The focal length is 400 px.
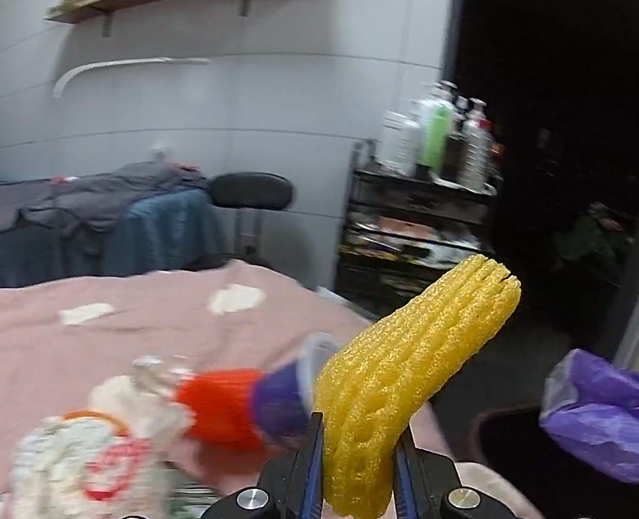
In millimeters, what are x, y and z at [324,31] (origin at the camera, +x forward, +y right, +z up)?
(1291, -4, 828)

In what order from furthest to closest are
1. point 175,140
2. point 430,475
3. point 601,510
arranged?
point 175,140, point 601,510, point 430,475

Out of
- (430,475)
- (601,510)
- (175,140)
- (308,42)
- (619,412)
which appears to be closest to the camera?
(430,475)

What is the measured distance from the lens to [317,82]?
135.4cm

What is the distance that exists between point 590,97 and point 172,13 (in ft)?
8.460

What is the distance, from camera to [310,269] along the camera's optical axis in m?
1.575

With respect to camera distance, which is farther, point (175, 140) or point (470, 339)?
point (175, 140)

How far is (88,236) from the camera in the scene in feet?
2.972

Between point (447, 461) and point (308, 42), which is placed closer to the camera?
point (447, 461)

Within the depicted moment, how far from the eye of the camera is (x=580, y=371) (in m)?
0.273

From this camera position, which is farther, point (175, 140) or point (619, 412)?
point (175, 140)

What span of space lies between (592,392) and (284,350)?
283mm

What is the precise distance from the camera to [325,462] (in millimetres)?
93

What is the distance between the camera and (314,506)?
0.075 metres

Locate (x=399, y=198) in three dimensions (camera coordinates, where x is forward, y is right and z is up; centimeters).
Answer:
(95.0, 18.9, 15.0)

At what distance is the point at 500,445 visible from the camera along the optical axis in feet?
1.376

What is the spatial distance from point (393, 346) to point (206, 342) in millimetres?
323

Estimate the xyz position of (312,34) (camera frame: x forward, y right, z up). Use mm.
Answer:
(1301, -43, 822)

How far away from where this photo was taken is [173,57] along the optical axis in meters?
1.414

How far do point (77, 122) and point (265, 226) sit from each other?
1099 mm

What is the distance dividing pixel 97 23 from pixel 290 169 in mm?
1224

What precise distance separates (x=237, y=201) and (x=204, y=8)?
0.829 meters

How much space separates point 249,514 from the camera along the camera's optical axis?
0.067 meters
